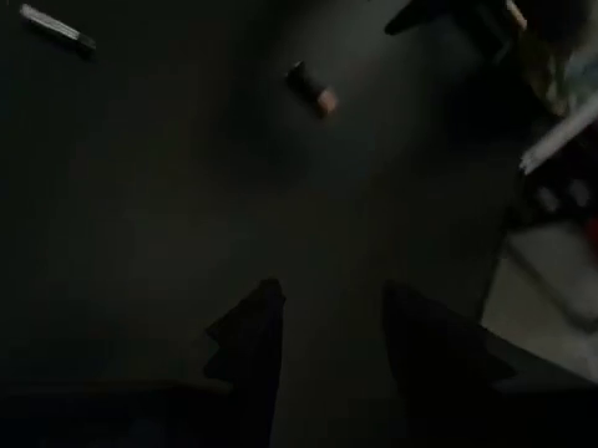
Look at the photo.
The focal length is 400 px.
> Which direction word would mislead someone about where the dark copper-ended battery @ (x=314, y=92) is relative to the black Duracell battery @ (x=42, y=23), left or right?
left
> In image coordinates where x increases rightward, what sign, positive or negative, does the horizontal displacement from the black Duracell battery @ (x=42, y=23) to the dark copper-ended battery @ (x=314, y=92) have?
positive
